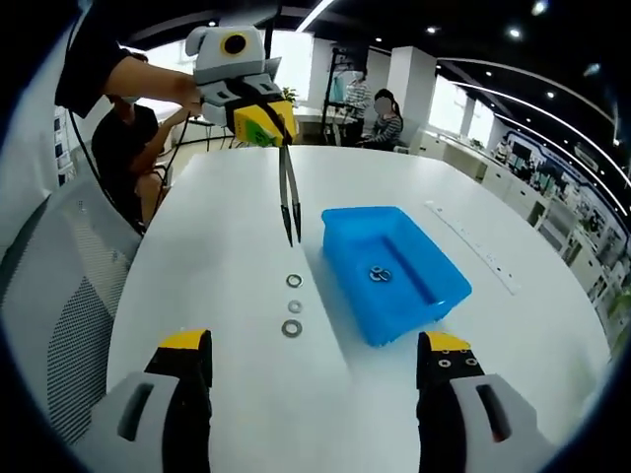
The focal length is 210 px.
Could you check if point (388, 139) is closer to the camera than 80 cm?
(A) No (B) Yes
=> A
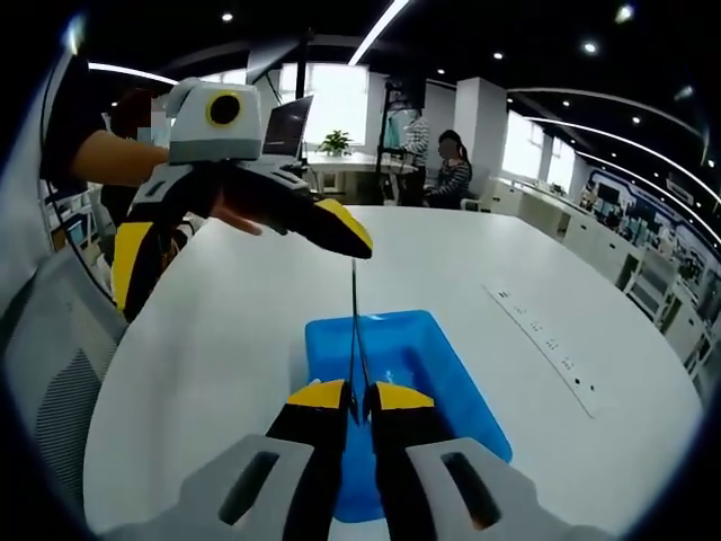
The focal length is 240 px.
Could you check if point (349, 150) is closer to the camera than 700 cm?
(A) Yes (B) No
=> A
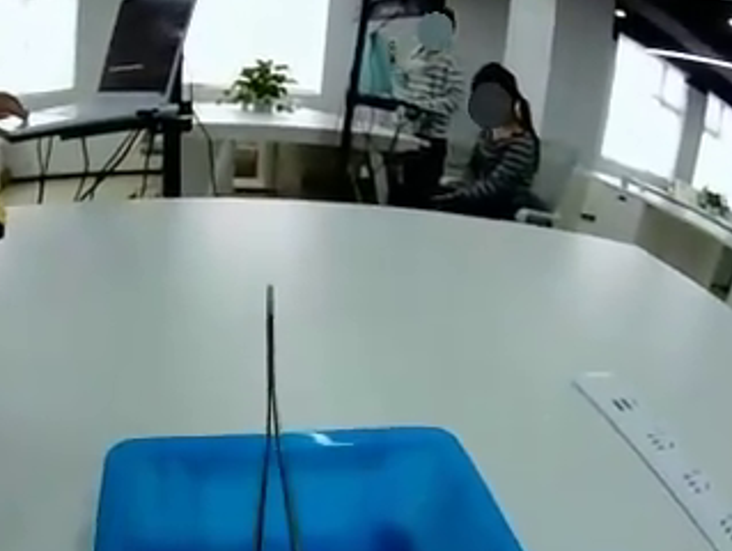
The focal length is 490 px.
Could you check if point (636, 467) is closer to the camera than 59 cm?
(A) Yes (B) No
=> A
